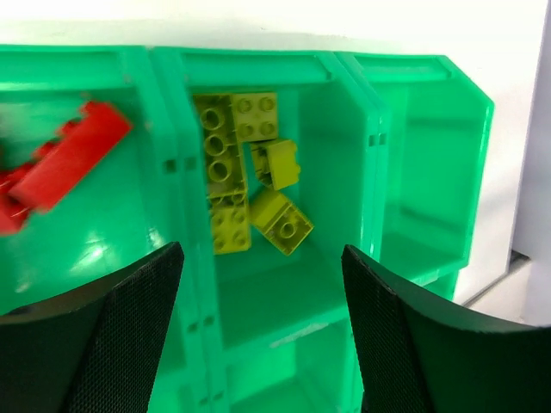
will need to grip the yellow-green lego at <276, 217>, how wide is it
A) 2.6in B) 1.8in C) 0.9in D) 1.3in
D)
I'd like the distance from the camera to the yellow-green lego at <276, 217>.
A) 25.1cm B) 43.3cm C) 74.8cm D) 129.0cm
A)
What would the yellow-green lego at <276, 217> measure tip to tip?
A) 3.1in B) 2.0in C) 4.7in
B)
